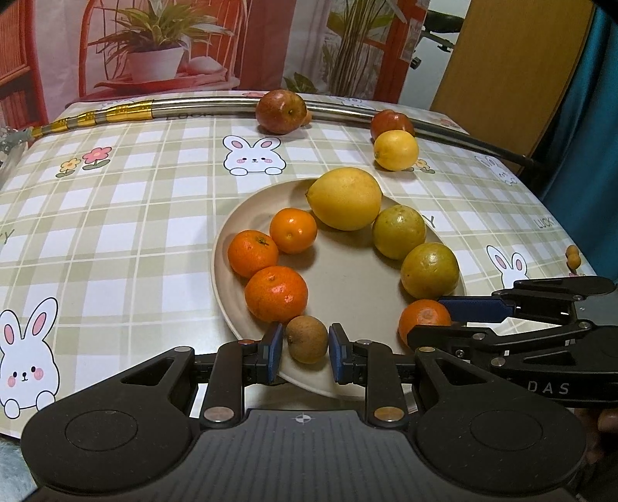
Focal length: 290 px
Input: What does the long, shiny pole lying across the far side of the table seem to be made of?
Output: Metal
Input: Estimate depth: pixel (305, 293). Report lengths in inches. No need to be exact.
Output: 7 inches
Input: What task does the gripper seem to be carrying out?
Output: Picking up or placing fruit
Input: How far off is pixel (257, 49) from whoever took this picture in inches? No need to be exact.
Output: 26 inches
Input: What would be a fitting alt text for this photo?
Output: A black robotic gripper reaches toward assorted fruit on a round plate, on a checked tablecloth with cartoon bunnies.
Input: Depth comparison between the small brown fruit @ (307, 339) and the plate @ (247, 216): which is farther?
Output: the plate
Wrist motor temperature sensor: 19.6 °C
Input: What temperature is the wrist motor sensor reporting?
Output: The wrist motor sensor is reporting 19.6 °C.
